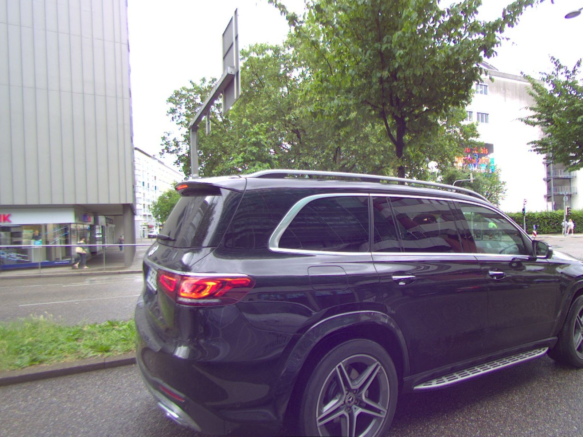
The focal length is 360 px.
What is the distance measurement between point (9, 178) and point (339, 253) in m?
22.8

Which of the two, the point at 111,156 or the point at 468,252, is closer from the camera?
the point at 468,252

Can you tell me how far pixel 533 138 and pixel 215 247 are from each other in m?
14.0

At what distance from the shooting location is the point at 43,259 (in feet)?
67.9

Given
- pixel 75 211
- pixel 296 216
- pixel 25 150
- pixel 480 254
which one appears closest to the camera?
pixel 296 216

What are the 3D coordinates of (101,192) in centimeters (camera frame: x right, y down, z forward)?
(-1078, -143, 2121)

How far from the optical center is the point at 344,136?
6.24m

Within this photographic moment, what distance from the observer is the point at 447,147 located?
2772cm

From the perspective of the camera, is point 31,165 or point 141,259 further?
point 31,165

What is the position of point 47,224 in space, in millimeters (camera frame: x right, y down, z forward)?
(-16113, 375, 24923)

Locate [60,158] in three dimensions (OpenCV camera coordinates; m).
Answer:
(-12.53, -3.13, 20.46)

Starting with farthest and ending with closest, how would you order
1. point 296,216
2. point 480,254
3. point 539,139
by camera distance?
point 539,139, point 480,254, point 296,216

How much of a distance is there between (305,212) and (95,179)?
22.0 m

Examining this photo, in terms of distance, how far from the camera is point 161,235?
2442mm

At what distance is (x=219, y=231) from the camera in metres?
2.11

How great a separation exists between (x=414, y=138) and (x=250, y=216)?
20.0ft

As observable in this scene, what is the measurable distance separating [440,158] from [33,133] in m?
26.4

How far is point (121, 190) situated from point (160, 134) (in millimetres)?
7438

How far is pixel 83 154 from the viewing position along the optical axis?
20855 millimetres

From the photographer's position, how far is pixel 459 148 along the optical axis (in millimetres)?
32581

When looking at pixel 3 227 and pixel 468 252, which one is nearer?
pixel 468 252

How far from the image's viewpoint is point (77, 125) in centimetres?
2078

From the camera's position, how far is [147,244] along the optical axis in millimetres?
2661
